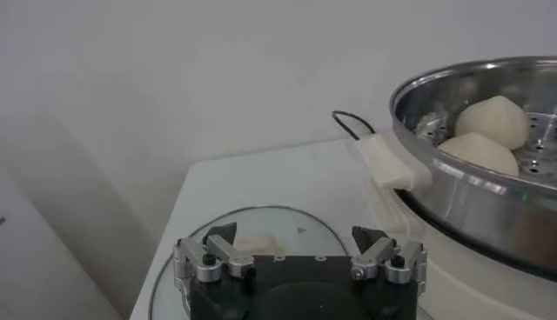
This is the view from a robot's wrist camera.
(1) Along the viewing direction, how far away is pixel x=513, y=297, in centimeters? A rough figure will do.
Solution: It's roughly 23 cm from the lens.
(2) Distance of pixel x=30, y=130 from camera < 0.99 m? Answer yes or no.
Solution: yes
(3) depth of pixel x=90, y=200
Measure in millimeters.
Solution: I'd say 723 mm.
